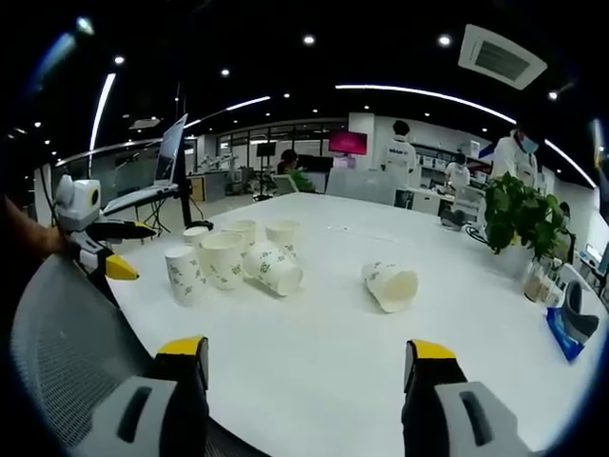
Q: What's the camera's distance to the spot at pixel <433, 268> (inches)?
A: 16.6 in.
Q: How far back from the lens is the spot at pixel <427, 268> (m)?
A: 0.423 m.
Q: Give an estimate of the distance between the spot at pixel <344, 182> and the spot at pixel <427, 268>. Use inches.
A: 37.1 in.
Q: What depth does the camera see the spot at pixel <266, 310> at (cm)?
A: 28.8 cm.
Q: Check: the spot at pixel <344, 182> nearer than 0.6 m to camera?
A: No.
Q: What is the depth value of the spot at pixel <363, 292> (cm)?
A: 33.9 cm.
